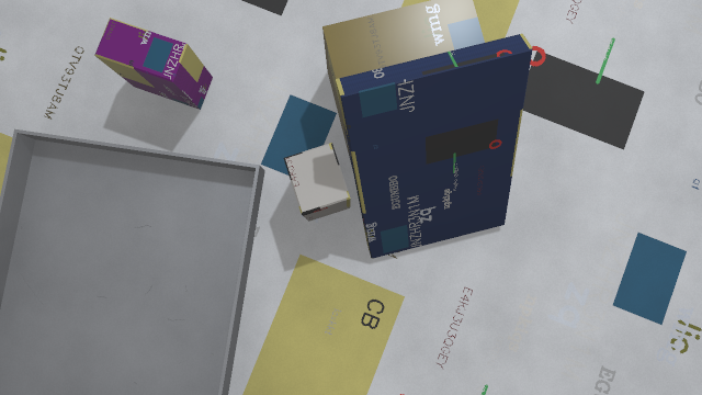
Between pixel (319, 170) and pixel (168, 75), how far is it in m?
0.086
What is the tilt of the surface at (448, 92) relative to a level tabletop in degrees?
58
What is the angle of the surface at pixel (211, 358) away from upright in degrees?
90
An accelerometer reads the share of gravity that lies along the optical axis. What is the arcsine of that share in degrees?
84
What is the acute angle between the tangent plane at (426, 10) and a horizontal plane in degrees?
0
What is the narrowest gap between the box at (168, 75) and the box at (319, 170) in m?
0.065
